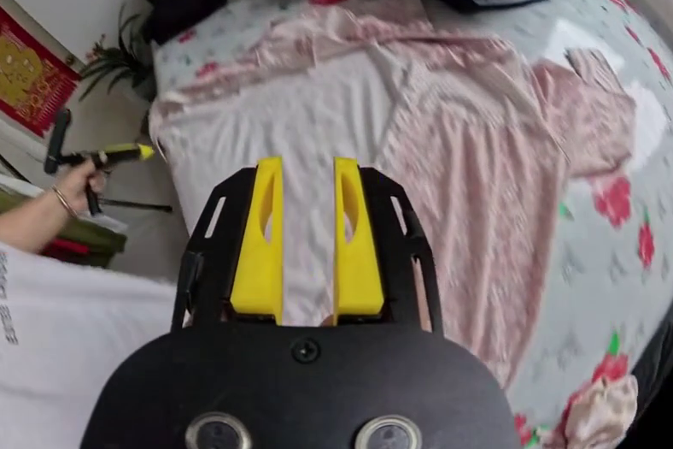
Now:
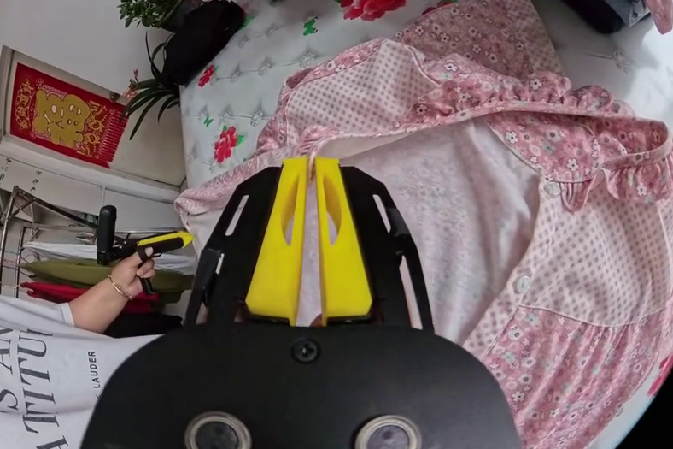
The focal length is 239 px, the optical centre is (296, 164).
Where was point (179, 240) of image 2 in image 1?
[138, 151]
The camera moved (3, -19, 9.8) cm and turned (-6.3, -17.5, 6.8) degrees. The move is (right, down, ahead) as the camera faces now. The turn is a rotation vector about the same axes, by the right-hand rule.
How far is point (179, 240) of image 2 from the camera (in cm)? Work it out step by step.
Match in image 1: (138, 151)
Lens distortion: too large to triangulate
Depth by eye: about 40.8 cm
